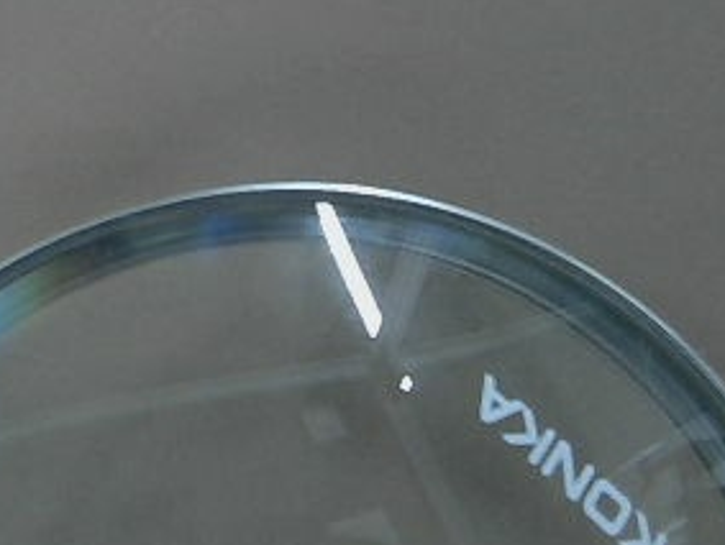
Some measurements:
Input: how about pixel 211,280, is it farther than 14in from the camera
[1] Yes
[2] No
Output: 2
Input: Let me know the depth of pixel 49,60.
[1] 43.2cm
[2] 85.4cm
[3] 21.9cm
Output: 3
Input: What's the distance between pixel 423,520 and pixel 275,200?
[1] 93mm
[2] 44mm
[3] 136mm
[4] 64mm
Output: 4
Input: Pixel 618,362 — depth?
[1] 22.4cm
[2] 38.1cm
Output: 1
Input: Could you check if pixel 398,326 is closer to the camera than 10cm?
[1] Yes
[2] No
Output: 2
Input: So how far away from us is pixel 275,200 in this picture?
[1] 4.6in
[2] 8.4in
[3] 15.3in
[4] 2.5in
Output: 2
